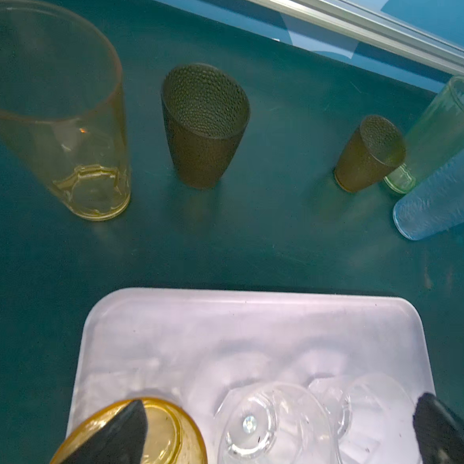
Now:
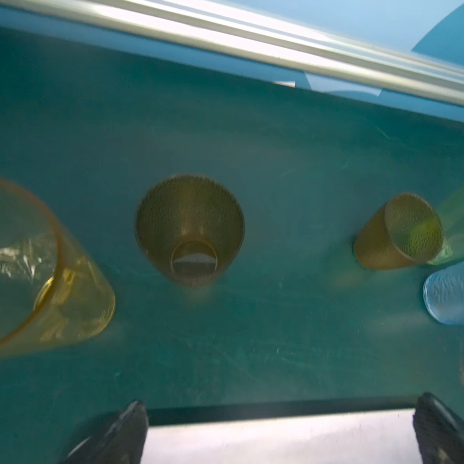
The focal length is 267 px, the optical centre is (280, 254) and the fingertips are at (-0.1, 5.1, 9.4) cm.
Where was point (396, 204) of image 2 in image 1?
[370, 124]
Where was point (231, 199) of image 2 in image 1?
[238, 90]
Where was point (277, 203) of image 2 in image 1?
[269, 132]
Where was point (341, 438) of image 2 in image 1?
[329, 318]
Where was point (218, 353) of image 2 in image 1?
[224, 244]
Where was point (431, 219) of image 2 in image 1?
[397, 140]
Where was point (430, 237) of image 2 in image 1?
[398, 151]
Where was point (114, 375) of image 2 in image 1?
[131, 252]
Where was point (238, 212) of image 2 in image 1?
[245, 101]
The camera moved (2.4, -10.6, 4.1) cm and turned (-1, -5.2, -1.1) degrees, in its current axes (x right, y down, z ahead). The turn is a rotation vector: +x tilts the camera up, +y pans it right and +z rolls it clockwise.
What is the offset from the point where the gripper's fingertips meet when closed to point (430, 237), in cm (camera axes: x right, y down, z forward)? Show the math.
Same point in image 1: (398, 151)
Lens distortion: small, but non-square pixels can throw off triangulation
Depth ≈ 28.3 cm
Right of the camera = (x - centre x) * depth / focal length = (430 - 280) * 28.3 / 267 = 15.9 cm
Down from the camera = (y - centre y) * depth / focal length = (237 - 254) * 28.3 / 267 = -1.8 cm
Offset = (right, down, depth) - fingertips = (15.9, -1.8, 28.3) - (-0.1, 5.1, 9.4) = (16.0, -6.9, 18.9) cm
Between the fingers? no
